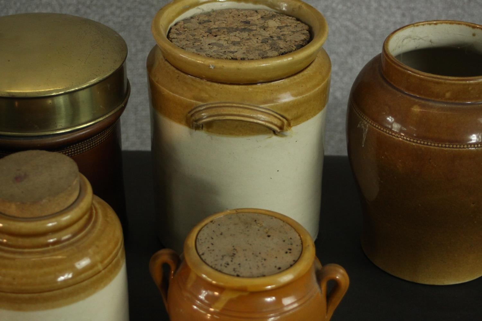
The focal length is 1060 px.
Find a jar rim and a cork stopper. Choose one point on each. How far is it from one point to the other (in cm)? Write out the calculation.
Jar rim: pixel (250, 281), depth ≈ 81.5 cm
Cork stopper: pixel (240, 33), depth ≈ 99.0 cm
Difference across the image ≈ 21.2 cm
Depth difference = 99.0 − 81.5 = 17.5 cm
Straight-line distance = √(difference across the image² + depth difference²) = √(21.2² + 17.5²) = 27.5 cm
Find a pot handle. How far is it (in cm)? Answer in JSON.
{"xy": [237, 115], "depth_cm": 92.8}
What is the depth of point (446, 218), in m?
0.96
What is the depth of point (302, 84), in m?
0.95
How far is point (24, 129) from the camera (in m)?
0.91
